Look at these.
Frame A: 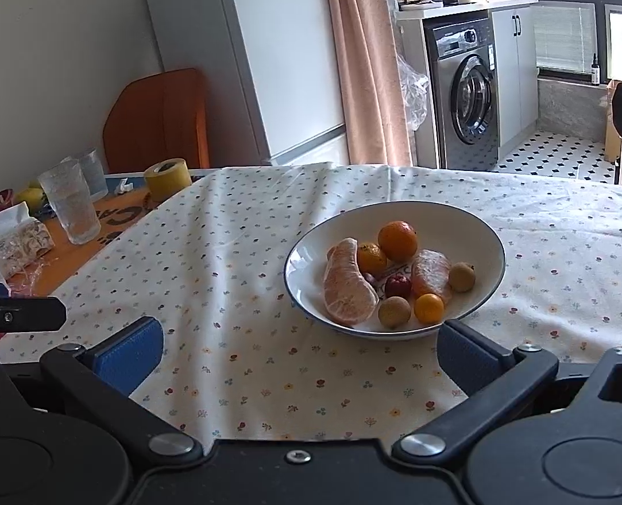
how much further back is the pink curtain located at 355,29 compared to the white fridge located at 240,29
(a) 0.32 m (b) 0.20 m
b
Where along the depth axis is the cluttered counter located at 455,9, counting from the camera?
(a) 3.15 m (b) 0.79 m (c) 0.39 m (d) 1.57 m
d
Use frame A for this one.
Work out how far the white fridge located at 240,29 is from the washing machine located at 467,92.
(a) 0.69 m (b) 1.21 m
b
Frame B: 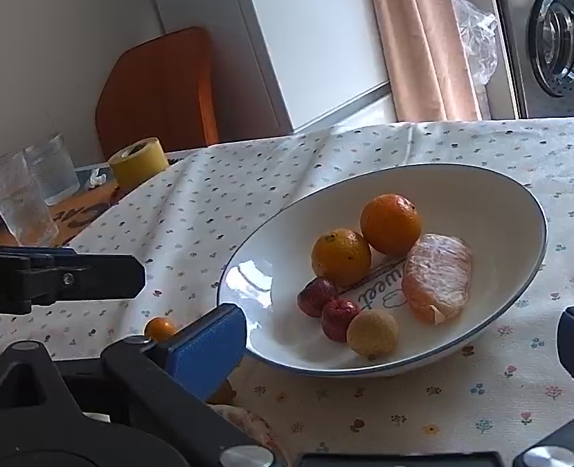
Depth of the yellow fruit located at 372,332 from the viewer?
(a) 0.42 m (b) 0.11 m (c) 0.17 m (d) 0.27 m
d
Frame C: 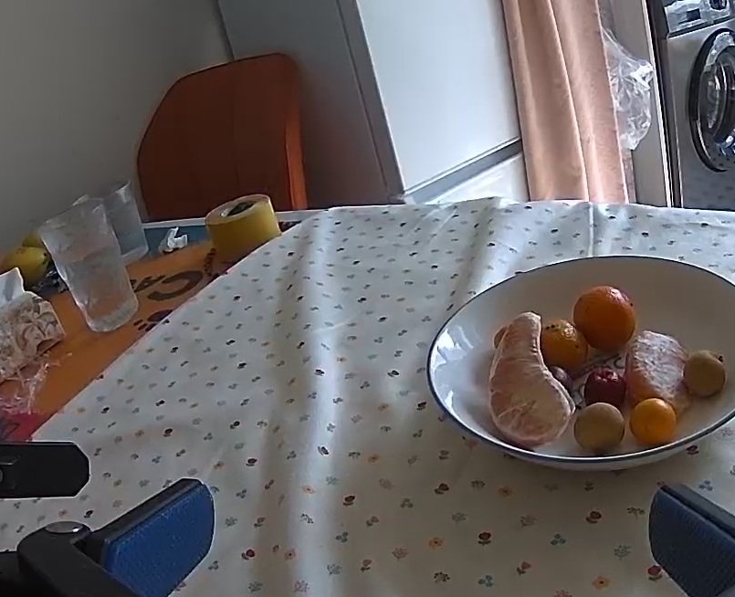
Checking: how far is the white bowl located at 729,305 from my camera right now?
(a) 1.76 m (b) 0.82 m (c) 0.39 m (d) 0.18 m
c
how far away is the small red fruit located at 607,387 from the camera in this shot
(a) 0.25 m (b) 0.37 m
b
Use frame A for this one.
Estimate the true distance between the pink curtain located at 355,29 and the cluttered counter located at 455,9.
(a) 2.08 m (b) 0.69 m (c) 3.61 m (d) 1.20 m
b
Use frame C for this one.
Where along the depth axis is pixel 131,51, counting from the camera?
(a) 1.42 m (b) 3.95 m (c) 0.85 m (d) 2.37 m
a
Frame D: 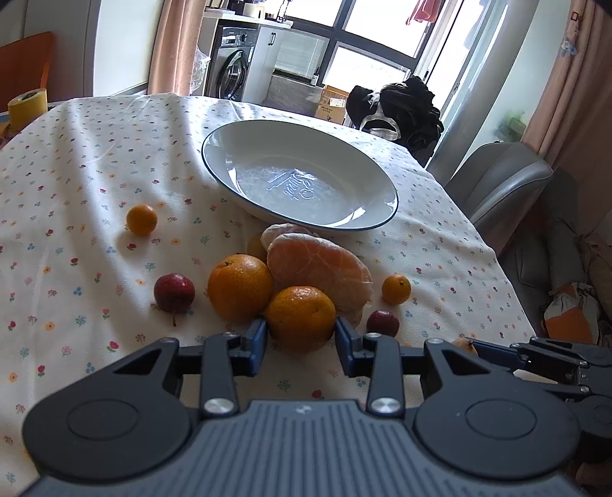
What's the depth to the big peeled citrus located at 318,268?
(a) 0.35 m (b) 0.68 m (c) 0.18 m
c
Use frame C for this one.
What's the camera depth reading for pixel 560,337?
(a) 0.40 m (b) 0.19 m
a
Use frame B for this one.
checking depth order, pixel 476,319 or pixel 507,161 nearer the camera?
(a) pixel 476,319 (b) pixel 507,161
a
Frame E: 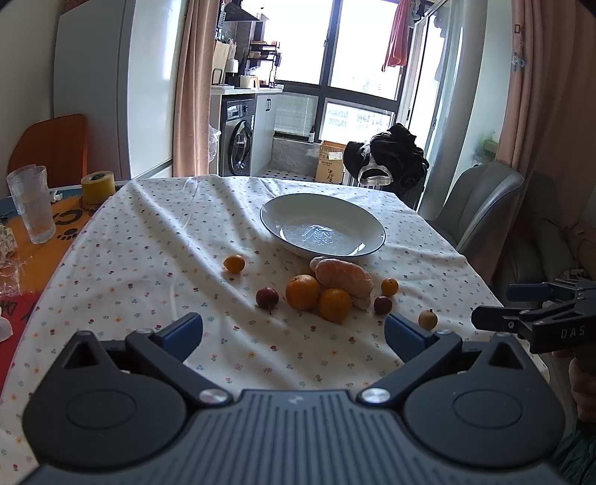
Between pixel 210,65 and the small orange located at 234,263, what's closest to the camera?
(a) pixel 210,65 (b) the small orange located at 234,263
b
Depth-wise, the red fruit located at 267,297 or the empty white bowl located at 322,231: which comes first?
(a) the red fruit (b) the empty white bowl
a
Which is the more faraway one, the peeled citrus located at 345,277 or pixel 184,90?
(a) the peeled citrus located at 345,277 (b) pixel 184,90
b
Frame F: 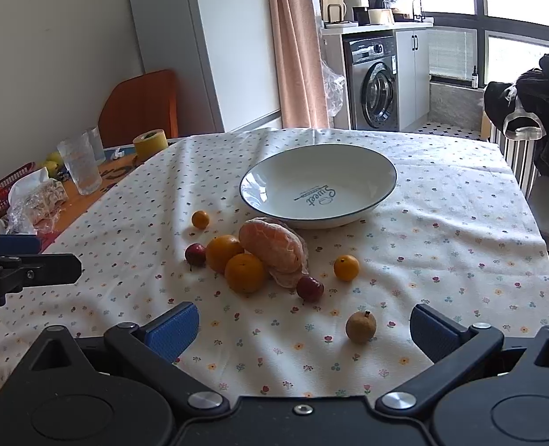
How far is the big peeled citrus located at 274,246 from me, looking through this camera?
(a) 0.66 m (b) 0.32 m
b
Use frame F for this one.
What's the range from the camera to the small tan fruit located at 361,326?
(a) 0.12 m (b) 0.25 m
b
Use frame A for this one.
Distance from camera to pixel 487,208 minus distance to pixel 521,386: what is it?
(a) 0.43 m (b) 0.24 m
a
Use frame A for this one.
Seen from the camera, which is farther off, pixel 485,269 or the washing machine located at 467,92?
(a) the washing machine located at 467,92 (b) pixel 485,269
a
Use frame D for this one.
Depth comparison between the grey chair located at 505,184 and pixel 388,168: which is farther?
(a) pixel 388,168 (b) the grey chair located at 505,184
b
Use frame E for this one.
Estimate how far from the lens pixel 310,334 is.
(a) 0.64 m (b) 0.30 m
b
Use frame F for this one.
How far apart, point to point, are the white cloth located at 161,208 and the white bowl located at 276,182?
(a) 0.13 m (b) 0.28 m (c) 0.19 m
c
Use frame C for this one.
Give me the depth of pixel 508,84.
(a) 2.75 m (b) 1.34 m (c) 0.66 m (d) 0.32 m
b
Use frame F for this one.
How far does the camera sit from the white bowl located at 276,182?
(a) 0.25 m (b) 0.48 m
b
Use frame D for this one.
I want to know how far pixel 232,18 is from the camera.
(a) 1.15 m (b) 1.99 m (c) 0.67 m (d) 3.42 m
a
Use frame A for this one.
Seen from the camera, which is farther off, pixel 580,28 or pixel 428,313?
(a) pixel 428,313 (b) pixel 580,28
b
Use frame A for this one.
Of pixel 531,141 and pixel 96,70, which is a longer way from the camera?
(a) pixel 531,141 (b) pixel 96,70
a
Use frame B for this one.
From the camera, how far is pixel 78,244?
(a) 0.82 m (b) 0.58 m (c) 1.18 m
b
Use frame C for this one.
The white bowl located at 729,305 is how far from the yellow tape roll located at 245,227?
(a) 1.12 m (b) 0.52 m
b
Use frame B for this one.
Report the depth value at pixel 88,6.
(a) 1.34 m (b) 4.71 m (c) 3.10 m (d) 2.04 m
a
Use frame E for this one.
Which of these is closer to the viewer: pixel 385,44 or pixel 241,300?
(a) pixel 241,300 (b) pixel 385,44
a
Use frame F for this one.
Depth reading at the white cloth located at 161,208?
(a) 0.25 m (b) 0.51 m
b
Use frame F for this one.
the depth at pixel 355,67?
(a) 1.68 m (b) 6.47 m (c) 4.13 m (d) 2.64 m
a
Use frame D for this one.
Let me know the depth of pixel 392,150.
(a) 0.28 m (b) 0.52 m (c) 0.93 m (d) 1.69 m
b
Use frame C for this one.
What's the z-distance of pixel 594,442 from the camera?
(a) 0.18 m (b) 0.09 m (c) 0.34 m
c
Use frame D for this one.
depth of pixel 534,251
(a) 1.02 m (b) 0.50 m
a
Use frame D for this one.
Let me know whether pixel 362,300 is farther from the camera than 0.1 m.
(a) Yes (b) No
a
